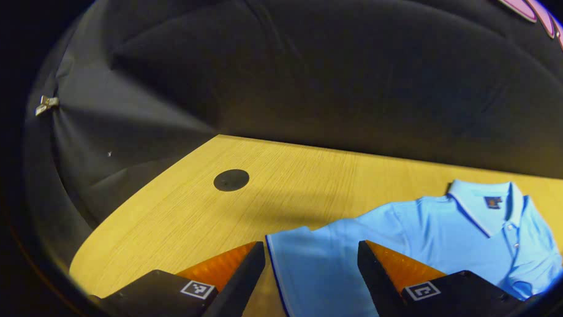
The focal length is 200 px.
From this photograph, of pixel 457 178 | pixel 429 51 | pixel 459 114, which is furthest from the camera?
pixel 457 178

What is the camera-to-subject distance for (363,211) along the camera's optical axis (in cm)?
20.9

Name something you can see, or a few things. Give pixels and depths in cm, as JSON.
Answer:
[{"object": "unfolded sleeve", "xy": [315, 281], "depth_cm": 13.4}]

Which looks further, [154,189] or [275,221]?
[154,189]

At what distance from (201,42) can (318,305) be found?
35.0 centimetres

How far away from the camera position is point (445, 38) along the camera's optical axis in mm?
110

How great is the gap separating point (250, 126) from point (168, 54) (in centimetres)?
20.4

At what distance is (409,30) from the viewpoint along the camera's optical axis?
125 mm

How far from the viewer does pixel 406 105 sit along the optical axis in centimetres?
19.5

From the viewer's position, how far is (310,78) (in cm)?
21.6

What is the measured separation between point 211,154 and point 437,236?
36.1 cm

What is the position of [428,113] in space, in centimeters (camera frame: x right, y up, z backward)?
(17.6, 6.4, -18.7)

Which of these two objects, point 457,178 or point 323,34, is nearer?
point 323,34

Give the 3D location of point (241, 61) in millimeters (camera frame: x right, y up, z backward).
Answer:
(-58, 139, -224)

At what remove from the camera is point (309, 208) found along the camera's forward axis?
0.732ft

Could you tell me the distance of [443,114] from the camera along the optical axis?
0.585 feet

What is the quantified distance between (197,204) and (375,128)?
26.2 cm

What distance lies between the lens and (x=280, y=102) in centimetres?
26.3
